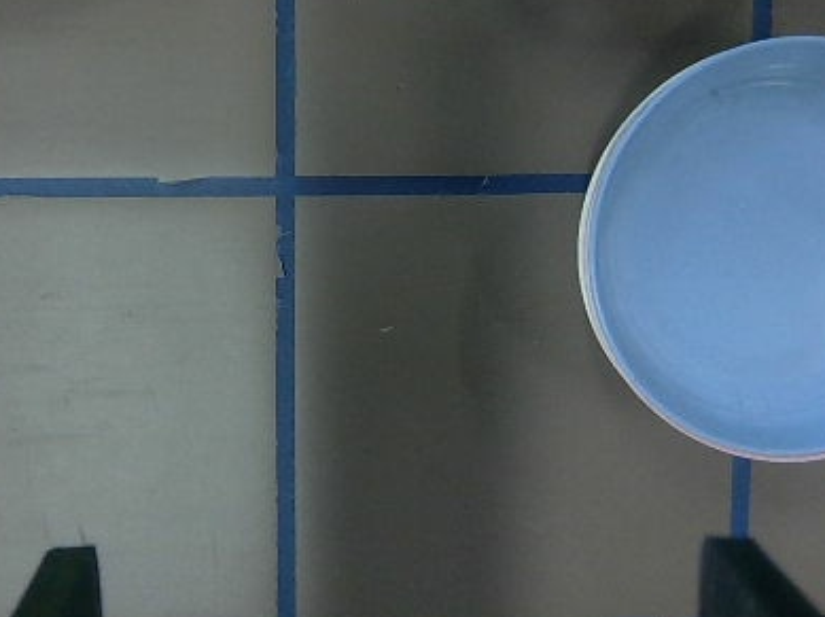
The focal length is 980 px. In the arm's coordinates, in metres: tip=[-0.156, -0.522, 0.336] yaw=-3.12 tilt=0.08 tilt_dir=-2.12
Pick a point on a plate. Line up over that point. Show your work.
Plate: pixel (785, 217)
Going straight down, the gripper lands at: (317, 294)
Gap right in the picture ≈ 0.240 m
Gap up in the picture ≈ 0.035 m
Picture right, in the arm's axes = (cos(yaw), sin(yaw)) = (cos(-3.12), sin(-3.12)) = (-1.000, -0.022)
Picture up, in the arm's axes = (-sin(yaw), cos(yaw)) = (0.022, -1.000)
Move = gap right · picture right + gap up · picture up = 0.240 · (-1.000, -0.022) + 0.035 · (0.022, -1.000) = (-0.239, -0.040) m
Target = tip + move = (-0.156, -0.522) + (-0.239, -0.040) = (-0.395, -0.562) m
Distance to move = √((-0.239)² + (-0.040)²) = 0.242 m
Lined up already (within 0.02 m)? 0.242 ≥ 0.02, so no
